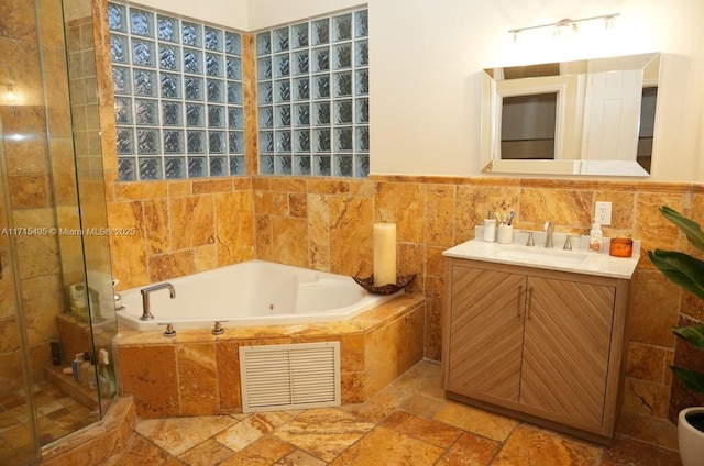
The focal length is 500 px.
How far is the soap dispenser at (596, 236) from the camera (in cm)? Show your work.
Edge pixels: (595, 222), (595, 251)
Real span: about 14.4 cm
Span in pixels = 251 - 222 = 29 px
Distance from the camera = focal length * real span / span in pixels = 500 * 14.4 / 29 = 248.3 cm
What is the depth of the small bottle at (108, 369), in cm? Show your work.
Edge pixels: (101, 348), (110, 397)
Real span: about 23.2 cm
Span in pixels = sqrt((110 - 101)^2 + (397 - 348)^2) = 50 px
Distance from the camera = focal length * real span / span in pixels = 500 * 23.2 / 50 = 232.0 cm
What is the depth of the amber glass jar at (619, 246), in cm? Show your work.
Edge pixels: (609, 247), (633, 247)
Real span: about 11.1 cm
Span in pixels = 633 - 609 = 24 px
Distance from the camera = focal length * real span / span in pixels = 500 * 11.1 / 24 = 231.2 cm
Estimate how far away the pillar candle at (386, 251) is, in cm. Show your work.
Edge pixels: (384, 222), (384, 285)
Real span: about 37.6 cm
Span in pixels = 285 - 222 = 63 px
Distance from the camera = focal length * real span / span in pixels = 500 * 37.6 / 63 = 298.4 cm
